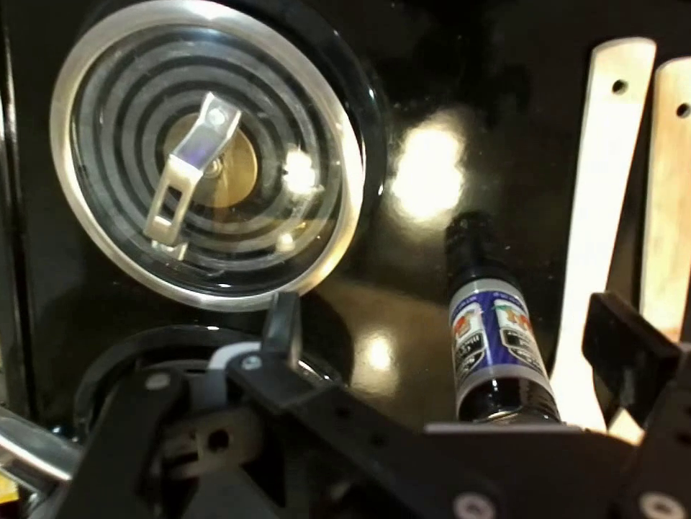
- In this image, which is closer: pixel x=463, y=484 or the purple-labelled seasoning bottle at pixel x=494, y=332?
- Pixel x=463, y=484.
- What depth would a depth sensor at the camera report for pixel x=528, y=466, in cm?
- 8.8 centimetres.
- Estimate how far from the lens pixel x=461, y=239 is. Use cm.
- 30.7 centimetres.
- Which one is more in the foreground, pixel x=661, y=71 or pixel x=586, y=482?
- Pixel x=586, y=482.
